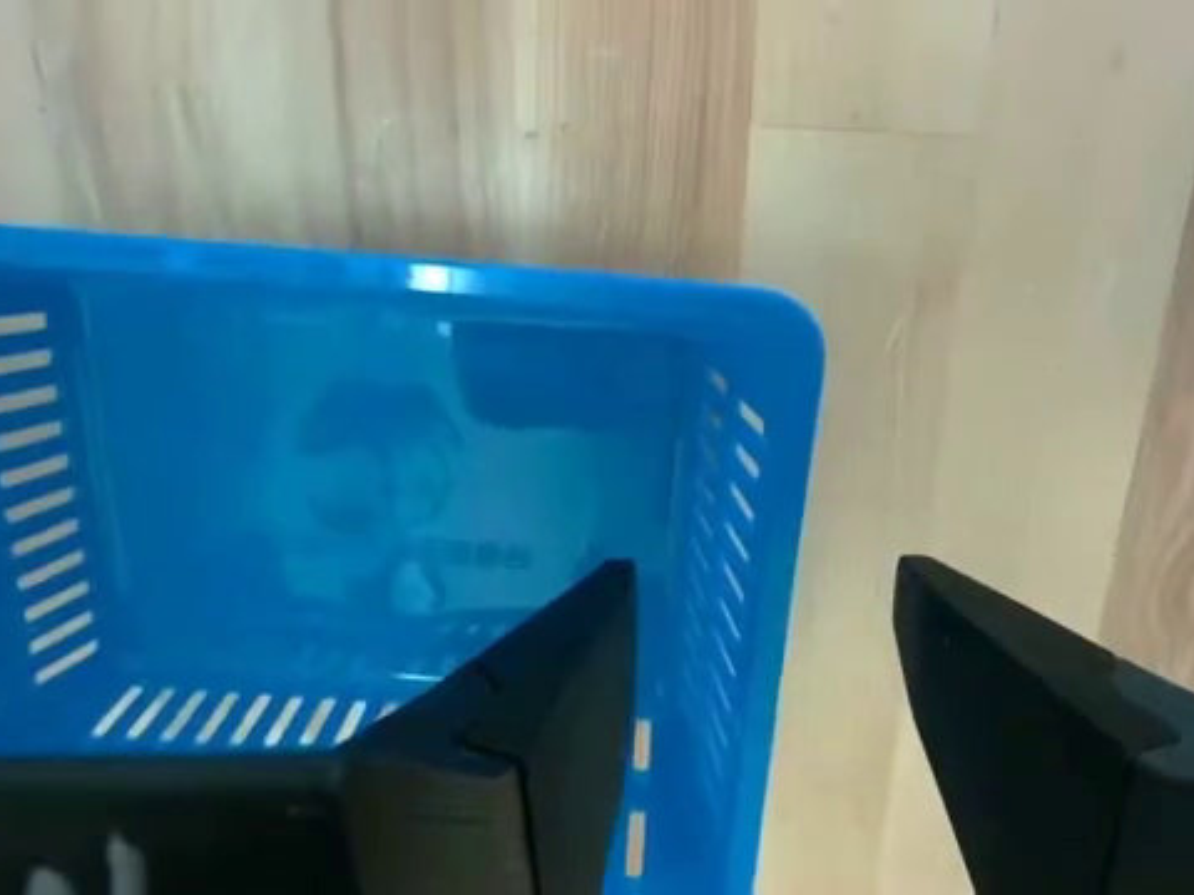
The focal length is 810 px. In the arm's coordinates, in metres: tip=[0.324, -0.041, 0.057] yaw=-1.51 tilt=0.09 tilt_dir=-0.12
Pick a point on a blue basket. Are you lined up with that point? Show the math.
Blue basket: pixel (337, 498)
Where the gripper would land: (762, 577)
Offset right in the image: about -0.086 m
Offset up in the image: about -0.006 m (as if seen from straight overhead; perspective puts the point's pixel above the landing spot)
Image right, in the arm's axes = (cos(yaw), sin(yaw)) = (cos(-1.51), sin(-1.51)) = (0.061, -0.998)
Image up, in the arm's axes = (-sin(yaw), cos(yaw)) = (0.998, 0.061)
Move = offset right * image right + offset up * image up = -0.086 * (0.061, -0.998) + (-0.006) * (0.998, 0.061) = (-0.011, 0.085) m
New position = tip + move = (0.324, -0.041) + (-0.011, 0.085) = (0.313, 0.044) m
Distance to move = sqrt((-0.011)^2 + 0.085^2) = 0.086 m
Lined up (within 0.02 m)? 0.086 >= 0.02, so no
